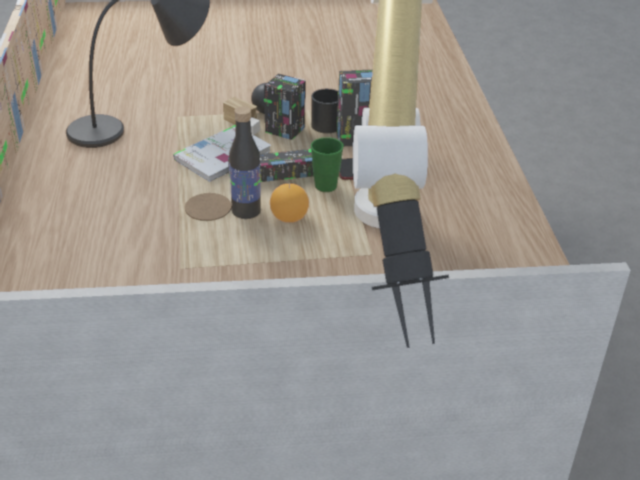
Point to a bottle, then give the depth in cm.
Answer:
(244,168), 171.1 cm

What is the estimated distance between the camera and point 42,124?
2065 millimetres

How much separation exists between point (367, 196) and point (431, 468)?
21.54 inches

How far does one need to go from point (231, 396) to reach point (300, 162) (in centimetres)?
56.3

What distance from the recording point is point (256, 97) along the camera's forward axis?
6.815 ft

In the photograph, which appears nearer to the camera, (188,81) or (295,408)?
(295,408)

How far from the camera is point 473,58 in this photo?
4095mm

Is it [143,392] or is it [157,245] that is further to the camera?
[157,245]

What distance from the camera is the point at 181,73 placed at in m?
2.280

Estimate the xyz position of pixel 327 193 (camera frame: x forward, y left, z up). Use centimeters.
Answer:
(186.3, -1.6, 9.7)

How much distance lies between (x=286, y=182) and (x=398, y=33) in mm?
561

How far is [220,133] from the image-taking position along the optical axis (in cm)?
201.6

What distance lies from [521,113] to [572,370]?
2.275m

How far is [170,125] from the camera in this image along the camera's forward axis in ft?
6.800

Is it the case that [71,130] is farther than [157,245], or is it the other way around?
[71,130]

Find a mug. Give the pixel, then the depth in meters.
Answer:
(324,110), 2.019 meters

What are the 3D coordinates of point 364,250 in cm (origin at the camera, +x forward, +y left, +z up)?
(171.2, -8.6, -2.0)

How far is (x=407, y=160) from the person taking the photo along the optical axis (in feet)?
4.230

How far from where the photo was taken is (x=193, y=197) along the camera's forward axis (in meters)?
1.835
